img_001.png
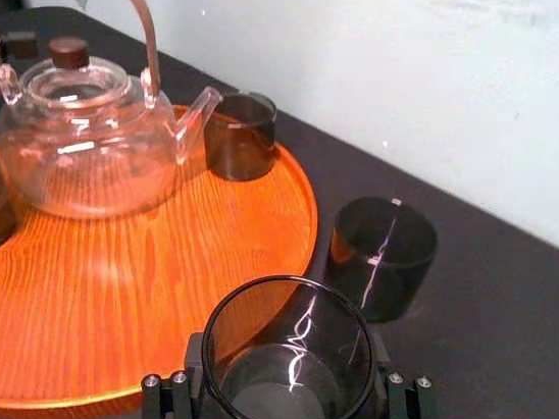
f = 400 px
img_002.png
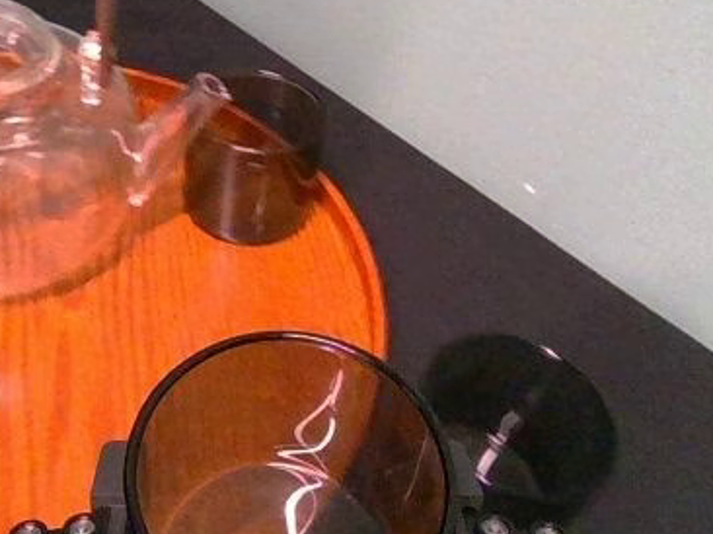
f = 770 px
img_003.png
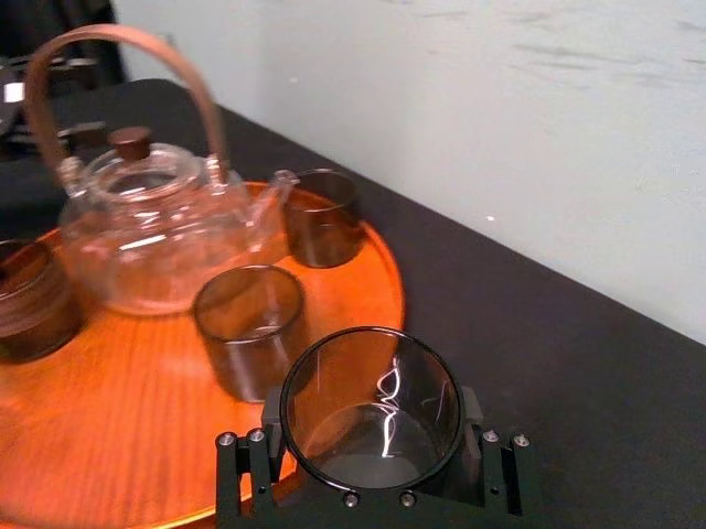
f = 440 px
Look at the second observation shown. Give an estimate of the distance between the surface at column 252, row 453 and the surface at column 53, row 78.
7.1 in

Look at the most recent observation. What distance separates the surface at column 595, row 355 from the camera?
11.9 in

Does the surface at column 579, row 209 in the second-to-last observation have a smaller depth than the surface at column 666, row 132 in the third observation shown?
no

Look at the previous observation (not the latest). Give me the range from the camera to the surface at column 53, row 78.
11.5 in

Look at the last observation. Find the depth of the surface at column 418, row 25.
14.7 in

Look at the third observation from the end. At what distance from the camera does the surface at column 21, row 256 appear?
11.3 in

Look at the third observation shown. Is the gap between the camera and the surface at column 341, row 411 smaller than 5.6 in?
no

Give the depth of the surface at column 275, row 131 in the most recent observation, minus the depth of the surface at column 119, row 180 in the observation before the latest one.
12.0 in

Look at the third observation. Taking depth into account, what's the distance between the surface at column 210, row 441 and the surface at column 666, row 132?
13.6 in

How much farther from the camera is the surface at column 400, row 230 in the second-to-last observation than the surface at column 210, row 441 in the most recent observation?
6.4 in

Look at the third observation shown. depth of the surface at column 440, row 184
17.3 in

